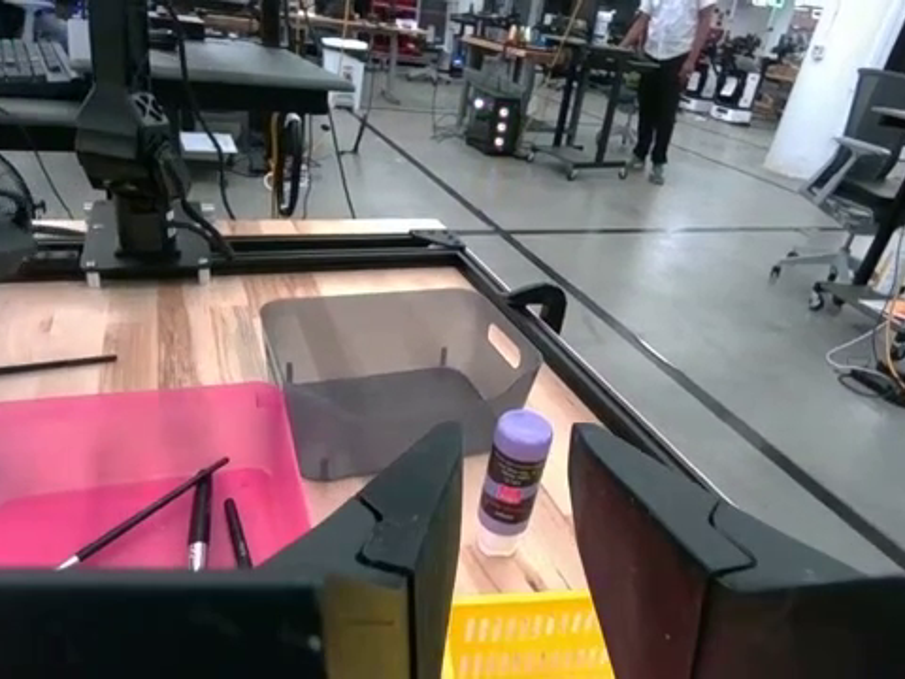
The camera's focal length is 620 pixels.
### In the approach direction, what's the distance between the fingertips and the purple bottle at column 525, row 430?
22.1 cm.

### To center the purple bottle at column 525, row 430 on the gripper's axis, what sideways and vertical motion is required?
Right 2.7 cm and down 11.8 cm.

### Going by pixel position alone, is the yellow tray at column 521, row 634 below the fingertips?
Yes.

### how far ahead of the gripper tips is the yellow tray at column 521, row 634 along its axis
14.3 cm.

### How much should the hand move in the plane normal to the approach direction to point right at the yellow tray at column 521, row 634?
Right 2.0 cm and down 19.3 cm.

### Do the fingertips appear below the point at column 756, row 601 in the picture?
No.

